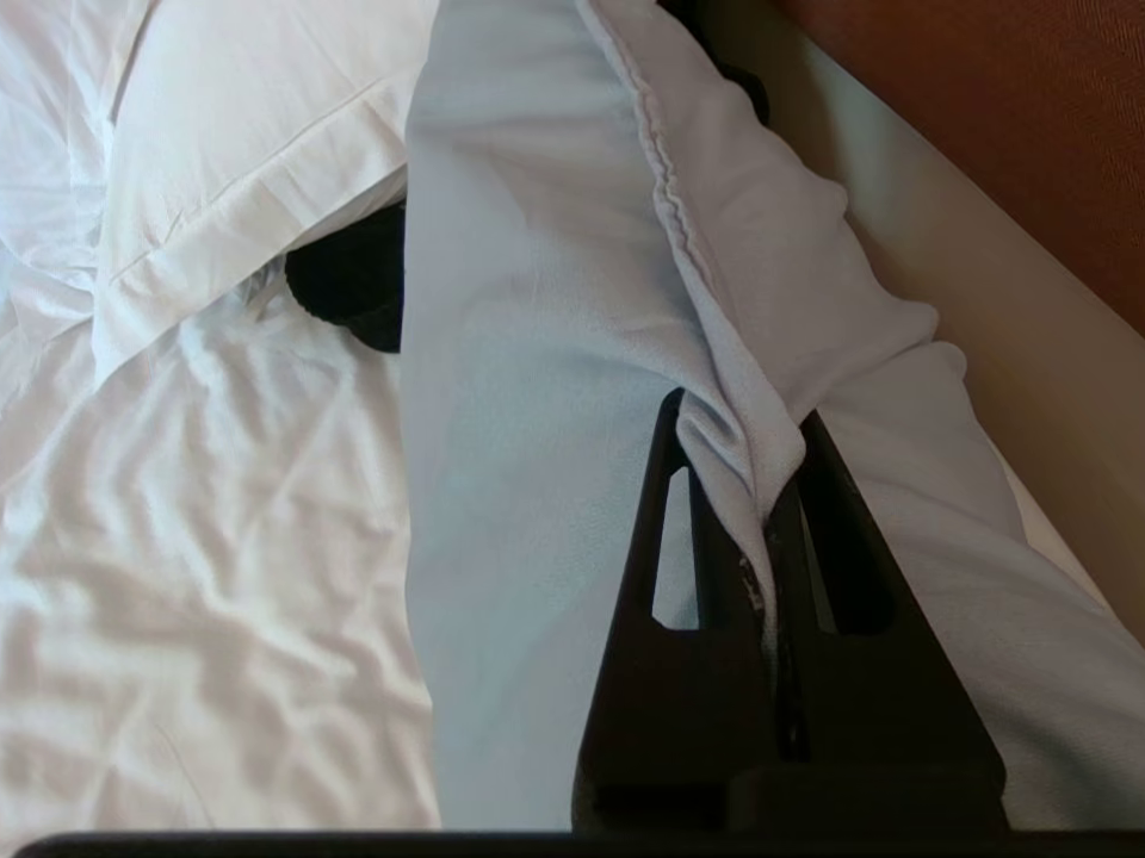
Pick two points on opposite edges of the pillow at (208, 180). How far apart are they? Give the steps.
Actual size ≈ 17.8 cm
Opposite edges: (111, 165), (378, 208)
Apparent size = √((378 − 111)² + (208 − 165)²) = 270 px
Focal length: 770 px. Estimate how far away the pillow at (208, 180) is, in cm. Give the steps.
Distance = focal length × actual size ÷ apparent size = 770 × 17.8 ÷ 270 = 50.8 cm
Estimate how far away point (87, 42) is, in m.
0.498
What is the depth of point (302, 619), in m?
0.498
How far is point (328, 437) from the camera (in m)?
0.572
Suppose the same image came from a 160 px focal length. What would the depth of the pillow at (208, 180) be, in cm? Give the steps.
Distance = focal length × actual size ÷ apparent size = 160 × 17.8 ÷ 270 = 10.5 cm
